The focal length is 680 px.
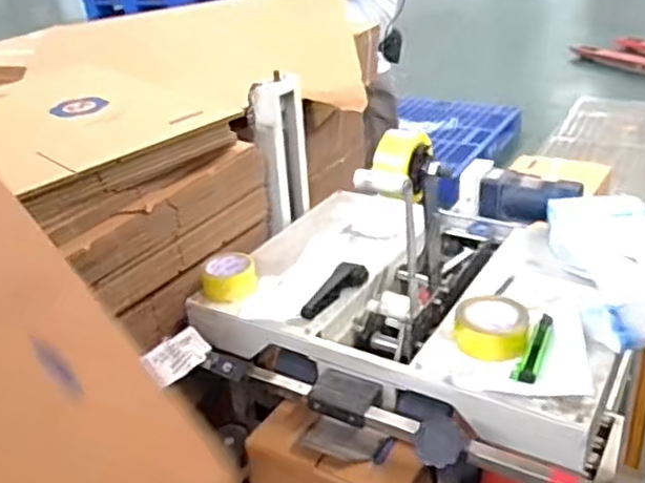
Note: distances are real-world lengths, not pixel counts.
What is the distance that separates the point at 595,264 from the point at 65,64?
110.1 cm

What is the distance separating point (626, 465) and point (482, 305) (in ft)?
1.623

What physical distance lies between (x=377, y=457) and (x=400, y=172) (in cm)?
42.5

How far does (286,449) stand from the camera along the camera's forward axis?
3.445ft

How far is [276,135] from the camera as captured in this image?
135.6 centimetres

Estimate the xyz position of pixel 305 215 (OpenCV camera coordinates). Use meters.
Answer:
(-0.038, -0.058, 1.491)

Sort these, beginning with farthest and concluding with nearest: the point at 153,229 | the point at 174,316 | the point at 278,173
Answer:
the point at 278,173, the point at 174,316, the point at 153,229

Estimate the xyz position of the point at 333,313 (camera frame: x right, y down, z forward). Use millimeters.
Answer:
(18, 121, 1148)

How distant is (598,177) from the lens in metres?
1.986

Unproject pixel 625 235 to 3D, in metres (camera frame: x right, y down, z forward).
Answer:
(0.517, -0.011, 1.158)

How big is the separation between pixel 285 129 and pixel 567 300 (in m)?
0.640

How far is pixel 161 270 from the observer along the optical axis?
1172 mm

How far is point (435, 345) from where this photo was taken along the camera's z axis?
103.6 cm

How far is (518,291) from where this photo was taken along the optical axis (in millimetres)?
1158

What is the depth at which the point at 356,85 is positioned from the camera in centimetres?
144.3

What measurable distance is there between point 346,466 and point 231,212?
53.8cm

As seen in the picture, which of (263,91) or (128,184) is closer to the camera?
(128,184)

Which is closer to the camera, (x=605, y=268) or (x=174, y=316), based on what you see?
(x=605, y=268)

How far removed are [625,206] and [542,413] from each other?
1.652 ft

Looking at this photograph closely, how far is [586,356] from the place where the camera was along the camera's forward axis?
0.990 metres

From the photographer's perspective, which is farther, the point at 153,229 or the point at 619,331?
the point at 153,229

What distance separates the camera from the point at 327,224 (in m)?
1.428

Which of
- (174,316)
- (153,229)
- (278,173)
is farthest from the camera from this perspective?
(278,173)
